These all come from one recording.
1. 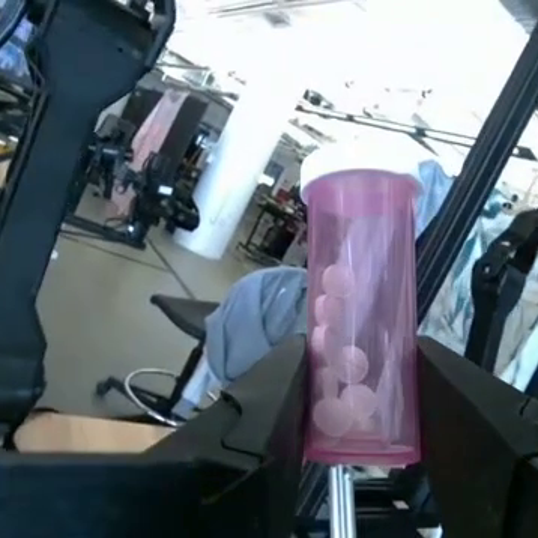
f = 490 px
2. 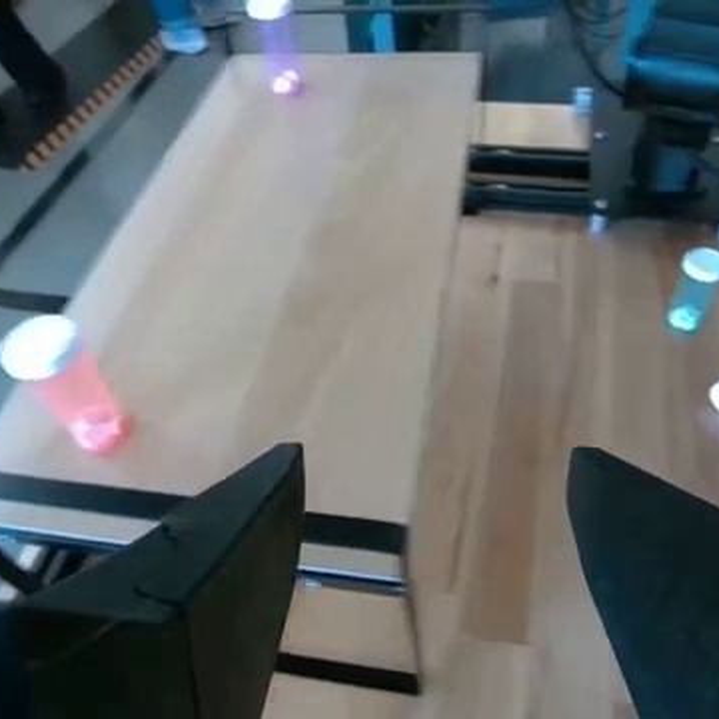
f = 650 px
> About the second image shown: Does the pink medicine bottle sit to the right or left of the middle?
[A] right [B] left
B
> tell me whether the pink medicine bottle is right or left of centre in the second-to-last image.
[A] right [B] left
A
